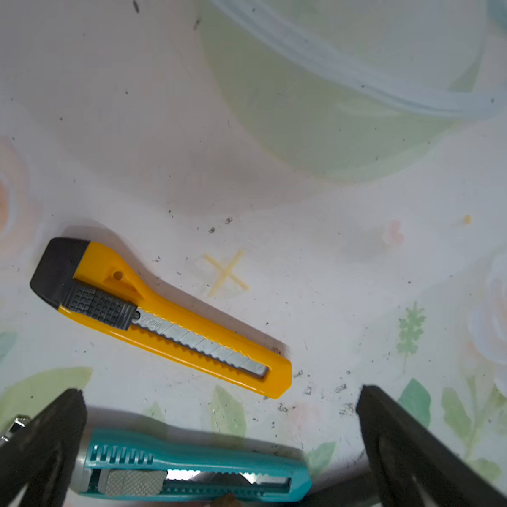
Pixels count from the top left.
### Would a move to the left bring the gripper in line with the yellow art knife located at (174, 325)? Answer yes or no.
yes

### What lateral and vertical jog brings the TCP onto the line toward the teal art knife located at (192, 464), in centimeters? Number only. Positive means right and up.
[-1.8, -9.2]

### Tell me how much farther the gripper must advance to line up with the teal art knife located at (192, 464). Report lengths in centimeters. Number only.
3.1

### How far forward, along the gripper's axis, is the yellow art knife located at (174, 325) from the tips of the jaws, in centimeters? Number only.
6.1

